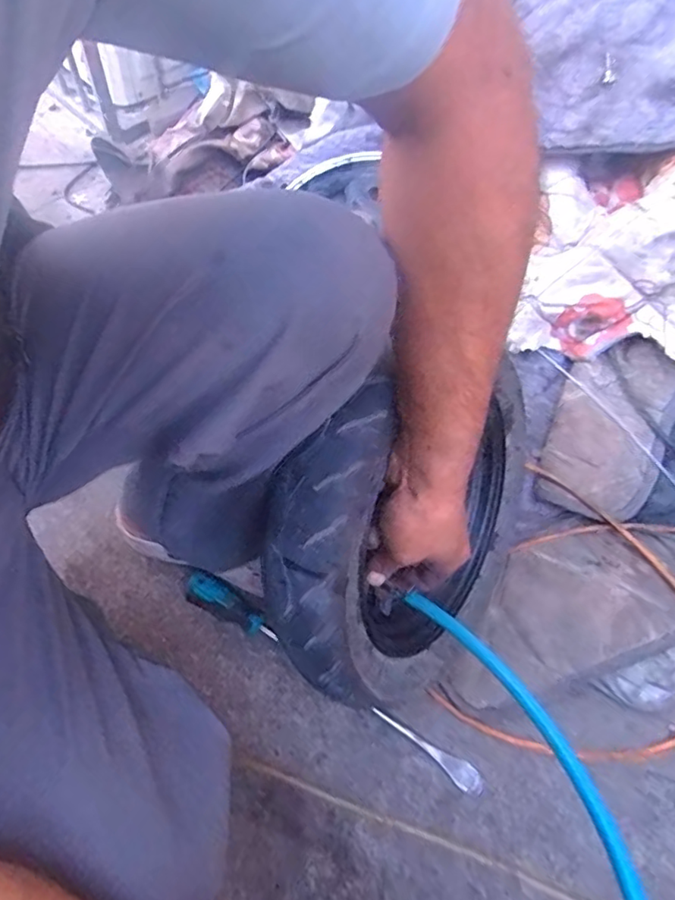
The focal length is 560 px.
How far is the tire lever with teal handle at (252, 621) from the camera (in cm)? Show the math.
Edges: (187, 575), (484, 783)
True span ≈ 39.9 cm
Span in the image = √((484 - 187)² + (783 - 575)²) = 363 px
Distance from the camera = focal length · true span / span in the image = 560 · 39.9 / 363 = 61.6 cm
